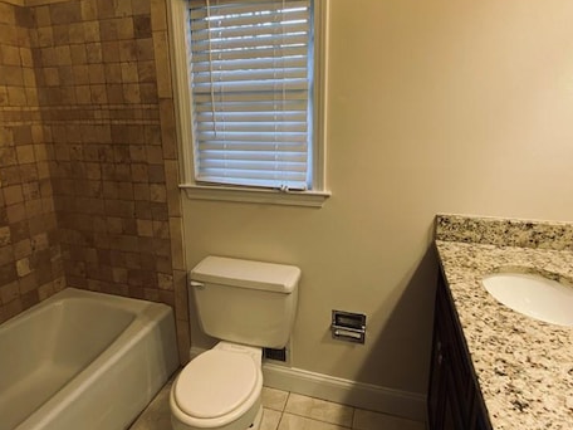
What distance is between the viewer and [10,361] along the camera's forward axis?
6.26ft

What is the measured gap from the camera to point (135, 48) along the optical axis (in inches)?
67.6

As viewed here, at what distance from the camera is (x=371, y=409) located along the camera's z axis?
6.25ft

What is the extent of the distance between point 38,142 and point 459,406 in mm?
2282

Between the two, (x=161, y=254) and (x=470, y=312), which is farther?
(x=161, y=254)

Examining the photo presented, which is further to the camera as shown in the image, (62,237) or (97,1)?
(62,237)

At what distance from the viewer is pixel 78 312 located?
2.13 meters

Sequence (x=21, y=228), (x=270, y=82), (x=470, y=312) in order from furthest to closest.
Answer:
(x=21, y=228) > (x=270, y=82) > (x=470, y=312)

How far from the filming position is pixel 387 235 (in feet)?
5.46

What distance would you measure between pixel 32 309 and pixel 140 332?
723 millimetres

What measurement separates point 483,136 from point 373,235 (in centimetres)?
60

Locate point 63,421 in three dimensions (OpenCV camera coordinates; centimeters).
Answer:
(-84, 77, 140)

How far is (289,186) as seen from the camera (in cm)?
170

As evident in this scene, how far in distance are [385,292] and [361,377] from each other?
18.9 inches

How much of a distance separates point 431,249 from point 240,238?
2.91 feet

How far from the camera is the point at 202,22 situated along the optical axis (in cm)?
161

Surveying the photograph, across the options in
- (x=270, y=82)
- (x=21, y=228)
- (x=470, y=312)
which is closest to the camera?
(x=470, y=312)

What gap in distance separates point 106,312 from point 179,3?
5.49ft

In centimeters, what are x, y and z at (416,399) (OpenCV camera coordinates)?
(61, 87, 184)

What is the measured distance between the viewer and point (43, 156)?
2025mm

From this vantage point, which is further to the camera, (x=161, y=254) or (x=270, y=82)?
(x=161, y=254)

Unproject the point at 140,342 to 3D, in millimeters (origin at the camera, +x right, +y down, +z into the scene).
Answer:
(-721, 620, 1824)

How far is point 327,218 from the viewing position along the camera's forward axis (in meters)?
1.71
